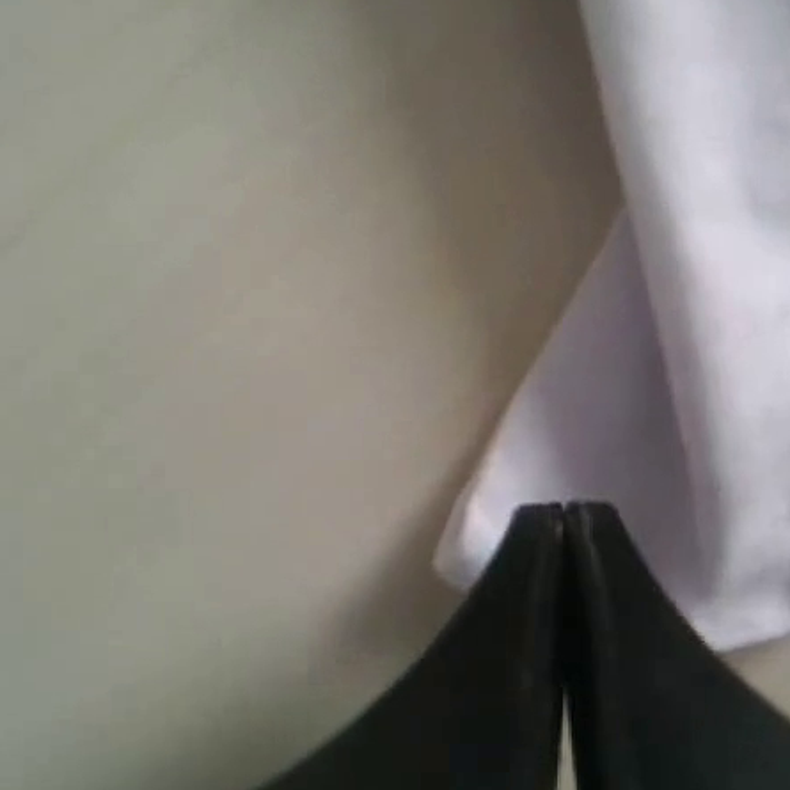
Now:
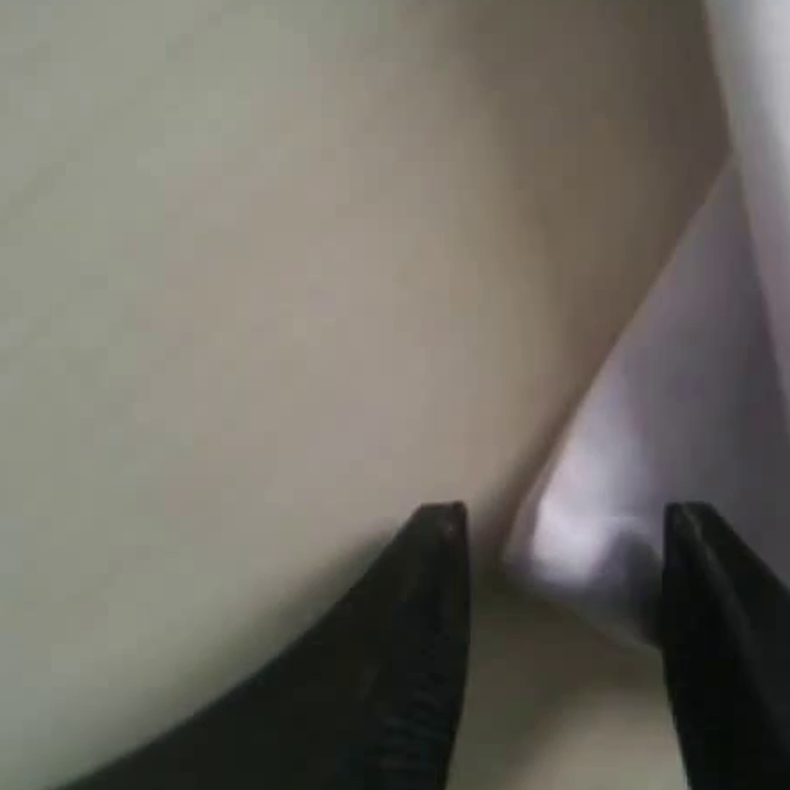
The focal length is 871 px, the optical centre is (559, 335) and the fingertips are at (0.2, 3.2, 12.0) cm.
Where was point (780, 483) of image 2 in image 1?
[678, 485]
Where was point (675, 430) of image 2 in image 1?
[586, 439]
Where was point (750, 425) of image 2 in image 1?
[651, 433]
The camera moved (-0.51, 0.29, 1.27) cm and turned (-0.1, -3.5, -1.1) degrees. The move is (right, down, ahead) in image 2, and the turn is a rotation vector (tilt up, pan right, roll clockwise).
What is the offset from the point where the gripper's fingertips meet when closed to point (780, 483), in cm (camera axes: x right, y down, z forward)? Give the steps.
Match in image 1: (678, 485)
Lens distortion: small
Without the rotation = (678, 485) rotated by (0.1, 3.5, 1.1) degrees = (730, 488)
Parallax in x = 730 - 780 = -50 px
Pixels from centre = 730 - 559 = 171 px
Depth = (focal length * move right - pixels from centre * move ahead) / parallax = (871 * (-0.51) - 171 * 1.27) / (-50) = (-444.21 - 217.17) / (-50) = -661.38 / (-50) = 13.2 cm
Right of the camera = (x - centre x) * depth / focal length = (780 - 559) * 13.2 / 871 = 3.3 cm
Down from the camera = (y - centre y) * depth / focal length = (483 - 335) * 13.2 / 871 = 2.2 cm
Offset = (right, down, depth) - fingertips = (3.3, 2.2, 13.2) - (0.2, 3.2, 12.0) = (3.1, -1.0, 1.2) cm
Between the fingers? maybe
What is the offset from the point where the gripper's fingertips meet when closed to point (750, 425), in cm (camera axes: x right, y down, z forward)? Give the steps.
Match in image 1: (651, 433)
Lens distortion: small
Without the rotation = (651, 433) rotated by (0.1, 3.5, 1.1) degrees = (703, 435)
Parallax in x = 703 - 750 = -47 px
Pixels from centre = 703 - 559 = 144 px
Depth = (focal length * move right - pixels from centre * move ahead) / parallax = (871 * (-0.51) - 144 * 1.27) / (-47) = (-444.21 - 182.88) / (-47) = -627.09 / (-47) = 13.3 cm
Right of the camera = (x - centre x) * depth / focal length = (750 - 559) * 13.3 / 871 = 2.9 cm
Down from the camera = (y - centre y) * depth / focal length = (425 - 335) * 13.3 / 871 = 1.4 cm
Offset = (right, down, depth) - fingertips = (2.9, 1.4, 13.3) - (0.2, 3.2, 12.0) = (2.7, -1.8, 1.3) cm
Between the fingers? no
